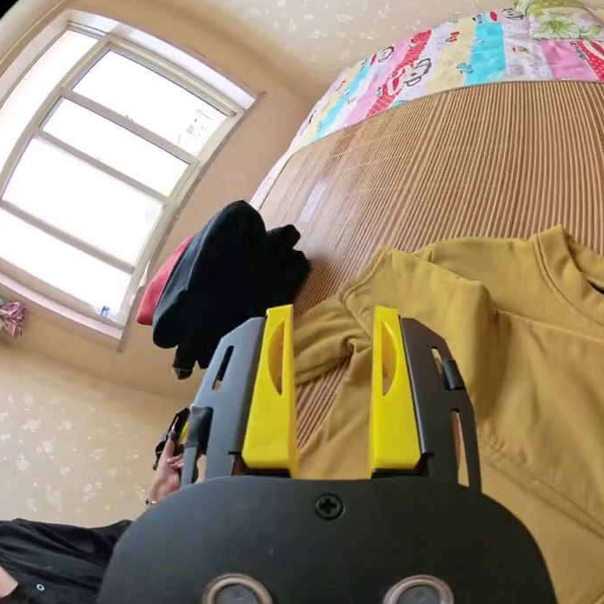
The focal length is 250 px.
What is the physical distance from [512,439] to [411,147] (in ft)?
1.769

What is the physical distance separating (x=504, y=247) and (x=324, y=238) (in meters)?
0.369

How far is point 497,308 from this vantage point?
21.6cm

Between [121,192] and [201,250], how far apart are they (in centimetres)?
149.5

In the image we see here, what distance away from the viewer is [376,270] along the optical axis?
355mm

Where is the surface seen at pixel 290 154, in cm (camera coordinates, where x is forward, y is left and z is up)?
(103.1, 6.1, 67.4)

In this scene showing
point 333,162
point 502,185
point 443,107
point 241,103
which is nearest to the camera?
point 502,185

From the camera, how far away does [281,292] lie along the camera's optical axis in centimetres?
51.6

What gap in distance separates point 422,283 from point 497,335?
0.112 metres

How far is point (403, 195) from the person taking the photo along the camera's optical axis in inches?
15.73

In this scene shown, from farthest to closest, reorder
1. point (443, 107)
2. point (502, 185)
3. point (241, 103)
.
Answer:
point (241, 103)
point (443, 107)
point (502, 185)

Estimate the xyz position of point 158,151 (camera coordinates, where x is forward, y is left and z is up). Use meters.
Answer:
(1.375, 0.998, 1.030)

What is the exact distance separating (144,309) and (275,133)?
1.430 m

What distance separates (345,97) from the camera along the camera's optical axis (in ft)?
2.909

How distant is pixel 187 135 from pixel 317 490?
201.9 centimetres

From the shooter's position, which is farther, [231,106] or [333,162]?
[231,106]

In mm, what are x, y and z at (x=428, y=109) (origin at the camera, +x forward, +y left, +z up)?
(441, -290, 470)

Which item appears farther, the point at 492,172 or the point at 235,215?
the point at 235,215

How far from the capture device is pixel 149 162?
1370 millimetres

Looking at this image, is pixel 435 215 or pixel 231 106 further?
pixel 231 106

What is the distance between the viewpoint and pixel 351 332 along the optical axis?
0.354 metres

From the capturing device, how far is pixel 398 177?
1.408 feet

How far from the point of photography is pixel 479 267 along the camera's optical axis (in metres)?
0.249
